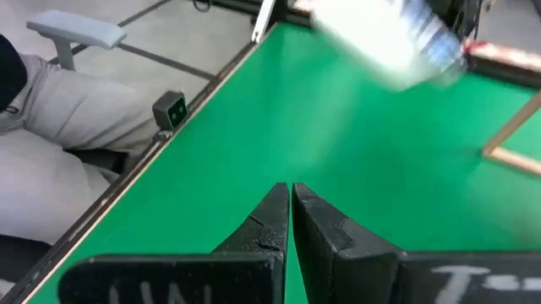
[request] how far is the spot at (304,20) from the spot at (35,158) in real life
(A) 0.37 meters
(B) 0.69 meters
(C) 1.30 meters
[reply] B
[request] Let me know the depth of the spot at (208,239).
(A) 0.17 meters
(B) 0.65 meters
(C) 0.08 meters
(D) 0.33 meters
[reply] D
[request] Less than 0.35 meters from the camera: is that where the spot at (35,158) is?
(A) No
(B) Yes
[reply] A
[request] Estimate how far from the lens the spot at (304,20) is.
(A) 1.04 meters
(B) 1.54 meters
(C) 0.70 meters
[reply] C
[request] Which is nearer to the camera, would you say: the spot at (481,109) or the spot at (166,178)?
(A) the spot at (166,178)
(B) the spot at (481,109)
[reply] A
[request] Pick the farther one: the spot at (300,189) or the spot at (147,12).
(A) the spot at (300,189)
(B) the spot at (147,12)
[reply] B
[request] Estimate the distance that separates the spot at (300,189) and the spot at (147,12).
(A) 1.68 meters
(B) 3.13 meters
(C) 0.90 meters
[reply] B
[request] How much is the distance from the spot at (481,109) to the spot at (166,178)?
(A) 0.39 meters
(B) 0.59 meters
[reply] B
